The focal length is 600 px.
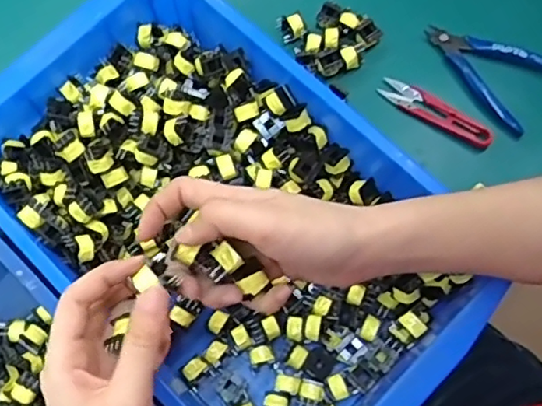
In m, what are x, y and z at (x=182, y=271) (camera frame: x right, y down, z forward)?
(-0.050, 0.039, 0.339)

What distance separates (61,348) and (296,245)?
13.2 cm

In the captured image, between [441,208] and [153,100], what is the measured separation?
0.234 meters

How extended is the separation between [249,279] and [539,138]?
12.35 inches

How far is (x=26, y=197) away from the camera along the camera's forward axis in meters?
0.433

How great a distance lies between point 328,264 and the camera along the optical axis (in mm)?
329

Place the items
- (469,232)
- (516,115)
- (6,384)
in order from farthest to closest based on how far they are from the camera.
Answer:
(516,115)
(6,384)
(469,232)

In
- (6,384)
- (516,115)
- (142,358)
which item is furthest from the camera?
(516,115)

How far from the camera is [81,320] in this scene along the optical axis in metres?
0.316

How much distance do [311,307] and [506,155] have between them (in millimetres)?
211

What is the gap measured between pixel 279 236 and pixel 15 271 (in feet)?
0.652

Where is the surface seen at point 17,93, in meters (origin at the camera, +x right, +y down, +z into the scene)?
(-0.192, -0.082, 0.451)

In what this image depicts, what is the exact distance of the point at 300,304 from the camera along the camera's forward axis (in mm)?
458

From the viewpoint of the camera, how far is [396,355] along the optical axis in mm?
425

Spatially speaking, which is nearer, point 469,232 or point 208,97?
point 469,232

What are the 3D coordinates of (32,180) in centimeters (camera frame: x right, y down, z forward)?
(-17.9, -1.6, 44.5)

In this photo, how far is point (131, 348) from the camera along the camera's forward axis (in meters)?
0.299

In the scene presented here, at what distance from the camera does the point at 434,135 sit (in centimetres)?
51.2

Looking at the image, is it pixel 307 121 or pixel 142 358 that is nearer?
pixel 142 358

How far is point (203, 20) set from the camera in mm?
483

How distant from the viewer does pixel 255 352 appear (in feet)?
1.480

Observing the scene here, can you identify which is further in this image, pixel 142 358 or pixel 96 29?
pixel 96 29

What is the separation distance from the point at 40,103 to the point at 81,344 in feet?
0.745
